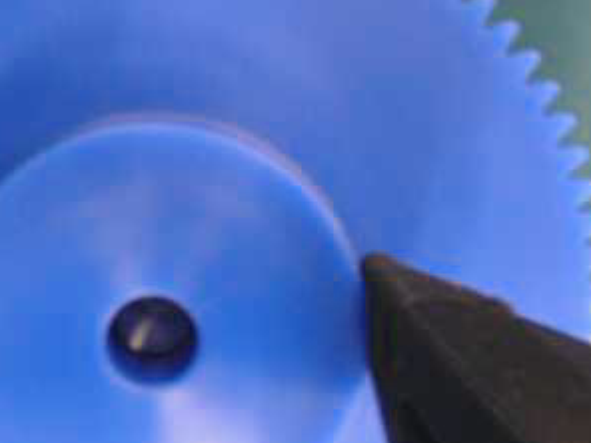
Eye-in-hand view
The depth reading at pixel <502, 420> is 11.0 centimetres.
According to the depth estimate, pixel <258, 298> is 15.7 centimetres from the camera.
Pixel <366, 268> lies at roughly 16.0 centimetres from the camera.
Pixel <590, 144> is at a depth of 24.6 centimetres.
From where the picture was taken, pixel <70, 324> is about 15.6 centimetres away.
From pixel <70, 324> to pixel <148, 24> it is 3.9 centimetres.
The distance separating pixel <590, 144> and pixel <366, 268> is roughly 9.9 centimetres.
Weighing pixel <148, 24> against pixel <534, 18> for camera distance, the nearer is pixel <148, 24>.
